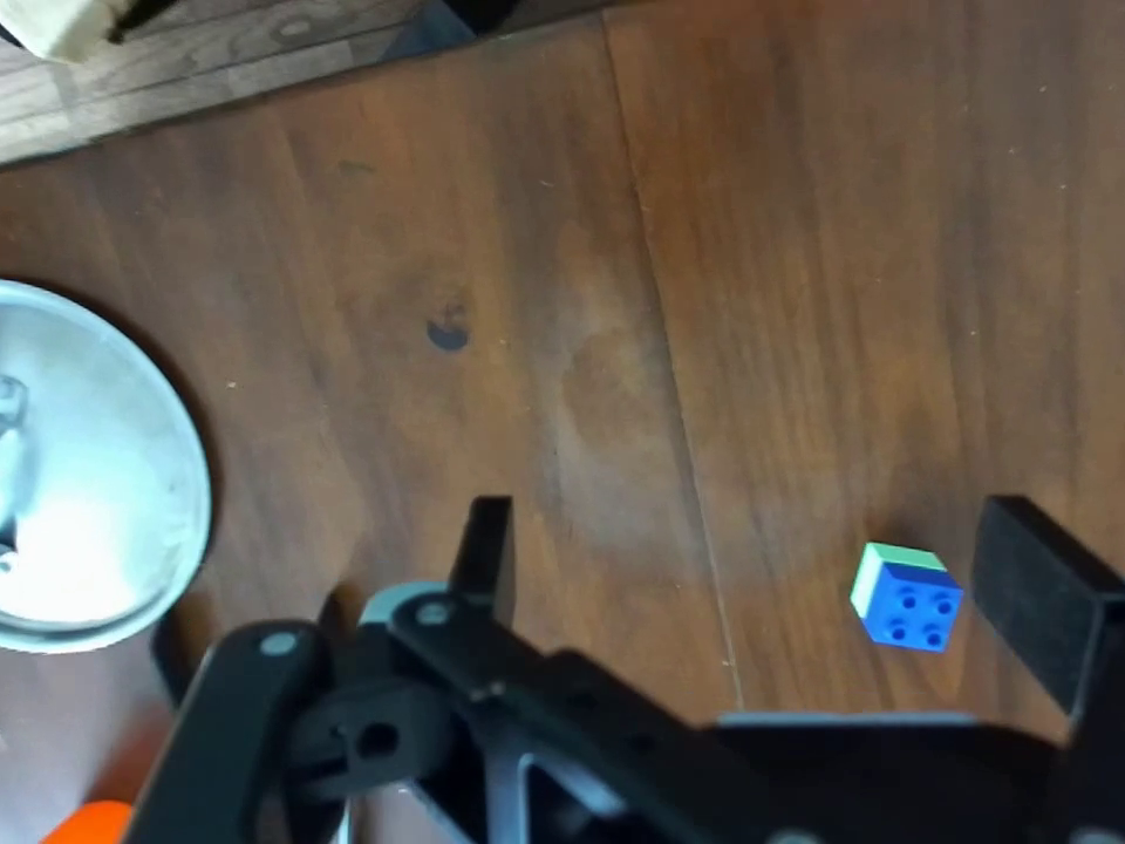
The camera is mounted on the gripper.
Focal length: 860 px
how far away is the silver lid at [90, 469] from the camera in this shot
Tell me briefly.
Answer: The silver lid at [90, 469] sits about 423 millimeters away.
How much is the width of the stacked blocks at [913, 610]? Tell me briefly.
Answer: Just about 50 millimeters.
